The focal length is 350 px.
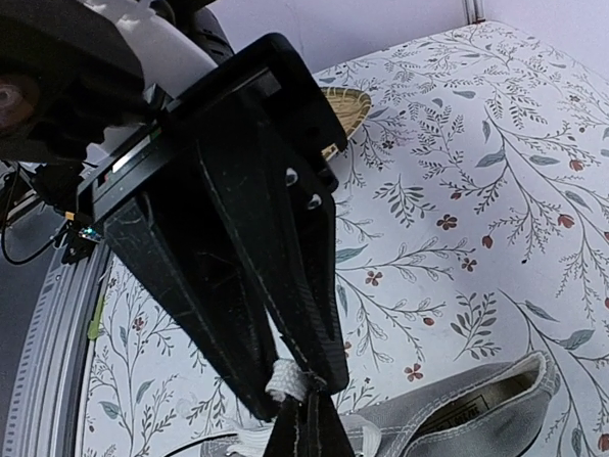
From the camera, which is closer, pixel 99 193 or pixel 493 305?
pixel 99 193

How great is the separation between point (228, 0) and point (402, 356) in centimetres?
59.2

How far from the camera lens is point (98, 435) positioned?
0.813 feet

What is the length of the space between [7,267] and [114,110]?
0.758 m

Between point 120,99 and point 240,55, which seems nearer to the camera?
point 120,99

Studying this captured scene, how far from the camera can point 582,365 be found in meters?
0.164

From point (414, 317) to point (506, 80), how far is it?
1.135 ft

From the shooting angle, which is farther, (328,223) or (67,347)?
(67,347)

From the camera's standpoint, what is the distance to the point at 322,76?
540mm

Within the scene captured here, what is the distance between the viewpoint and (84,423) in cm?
26.1

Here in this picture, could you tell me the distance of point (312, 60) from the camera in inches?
24.04

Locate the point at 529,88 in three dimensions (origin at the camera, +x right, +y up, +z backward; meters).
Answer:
(0.284, 0.175, -0.351)

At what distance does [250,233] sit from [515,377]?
138 mm

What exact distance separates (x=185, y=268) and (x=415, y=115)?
14.32 inches

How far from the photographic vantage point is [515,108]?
336 millimetres

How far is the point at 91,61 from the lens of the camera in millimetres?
55

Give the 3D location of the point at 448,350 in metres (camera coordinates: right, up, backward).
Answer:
(0.096, -0.082, -0.211)

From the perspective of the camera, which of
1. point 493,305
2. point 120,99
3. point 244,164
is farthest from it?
point 493,305

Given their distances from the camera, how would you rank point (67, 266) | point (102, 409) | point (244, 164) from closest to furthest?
point (244, 164) → point (102, 409) → point (67, 266)

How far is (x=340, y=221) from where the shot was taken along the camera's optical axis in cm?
31.9

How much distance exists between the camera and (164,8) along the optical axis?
0.117 metres

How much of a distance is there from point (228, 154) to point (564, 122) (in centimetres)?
37.9

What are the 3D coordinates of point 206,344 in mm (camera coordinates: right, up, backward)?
(-28, -33, -93)
